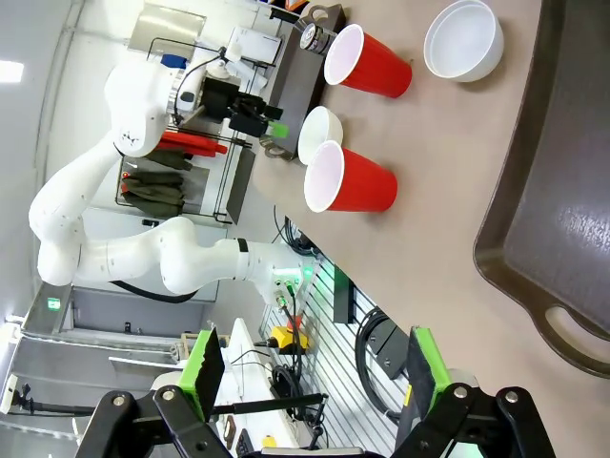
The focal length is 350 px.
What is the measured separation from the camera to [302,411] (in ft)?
2.542

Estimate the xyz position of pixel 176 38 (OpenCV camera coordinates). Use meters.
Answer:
(-1.416, -2.105, 3.088)

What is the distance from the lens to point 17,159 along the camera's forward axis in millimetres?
2422

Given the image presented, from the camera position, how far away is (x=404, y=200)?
0.462 meters

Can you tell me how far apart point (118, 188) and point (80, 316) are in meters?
1.521

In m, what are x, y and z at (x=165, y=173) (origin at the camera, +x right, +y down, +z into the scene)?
(-1.623, -0.710, 3.626)

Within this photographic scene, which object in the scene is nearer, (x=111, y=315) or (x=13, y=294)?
(x=13, y=294)

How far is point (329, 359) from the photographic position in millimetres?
819

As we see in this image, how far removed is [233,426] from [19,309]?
3204 millimetres

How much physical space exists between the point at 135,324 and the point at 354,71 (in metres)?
3.796

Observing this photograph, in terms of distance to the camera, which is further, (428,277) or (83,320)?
(83,320)

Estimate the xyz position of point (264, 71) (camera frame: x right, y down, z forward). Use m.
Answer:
(-0.485, -1.772, 3.412)

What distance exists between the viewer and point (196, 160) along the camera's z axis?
3.666 meters

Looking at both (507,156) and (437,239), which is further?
(437,239)

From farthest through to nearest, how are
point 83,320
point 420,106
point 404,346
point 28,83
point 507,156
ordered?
point 83,320 → point 28,83 → point 404,346 → point 420,106 → point 507,156

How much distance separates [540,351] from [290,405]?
514 mm

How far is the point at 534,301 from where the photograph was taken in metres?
0.265

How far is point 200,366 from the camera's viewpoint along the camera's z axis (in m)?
0.108

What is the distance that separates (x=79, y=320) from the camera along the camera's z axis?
320.7 centimetres

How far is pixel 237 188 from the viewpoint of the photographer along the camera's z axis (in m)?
3.842

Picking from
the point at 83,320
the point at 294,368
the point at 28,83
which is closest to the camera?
the point at 294,368

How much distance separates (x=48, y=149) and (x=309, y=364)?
386.3 cm

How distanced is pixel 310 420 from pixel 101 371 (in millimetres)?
1961
